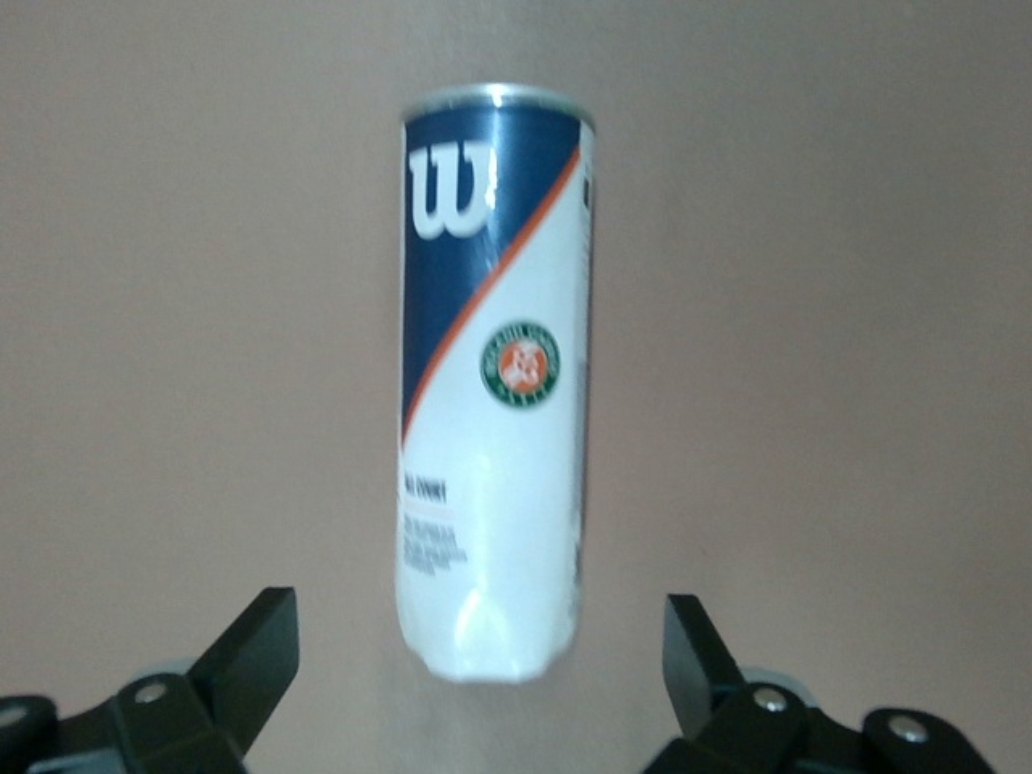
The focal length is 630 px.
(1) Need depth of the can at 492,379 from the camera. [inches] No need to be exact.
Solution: 8 in
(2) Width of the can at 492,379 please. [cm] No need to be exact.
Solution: 7 cm
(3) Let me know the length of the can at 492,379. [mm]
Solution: 211 mm
